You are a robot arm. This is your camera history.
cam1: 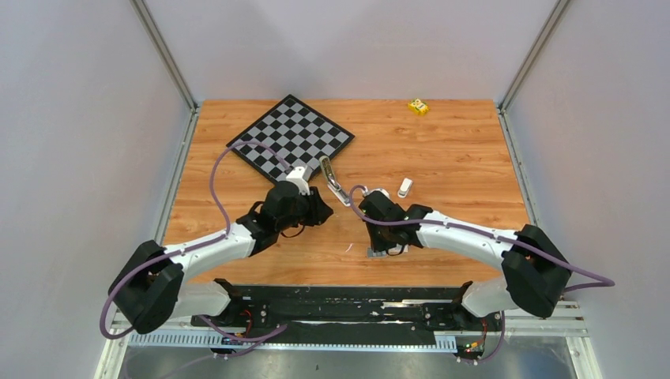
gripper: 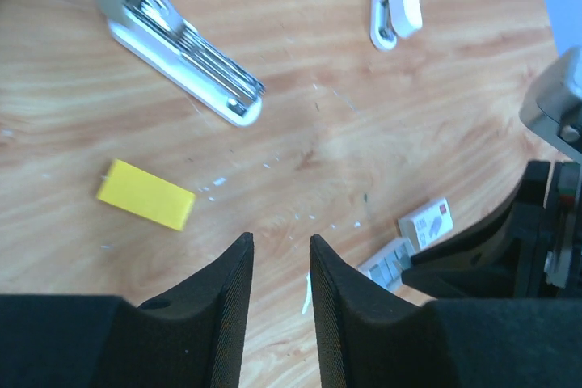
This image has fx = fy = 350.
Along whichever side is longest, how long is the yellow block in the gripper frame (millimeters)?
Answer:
approx. 50mm
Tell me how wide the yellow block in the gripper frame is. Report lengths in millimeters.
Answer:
approx. 25mm
